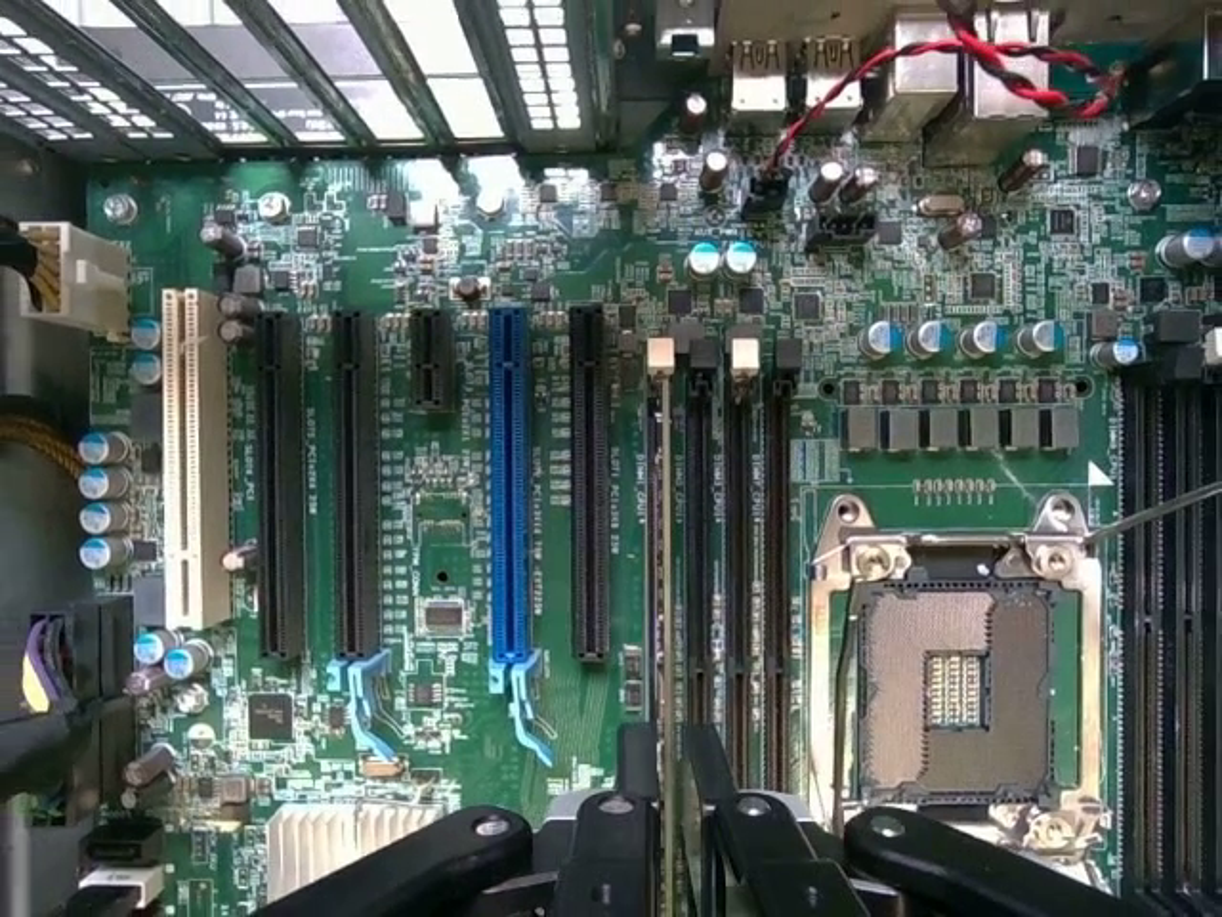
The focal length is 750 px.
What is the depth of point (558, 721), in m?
0.20
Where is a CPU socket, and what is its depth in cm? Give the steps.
Position in the image: (955, 690)
Edges: (810, 676), (1102, 673)
Apparent size = √((1102 - 810)² + (676 - 673)²) = 292 px
Real size ≈ 7.7 cm
Depth = focal length × real size / apparent size = 750 × 7.7 / 292 = 19.8 cm
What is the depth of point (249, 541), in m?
0.20
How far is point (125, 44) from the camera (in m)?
0.15
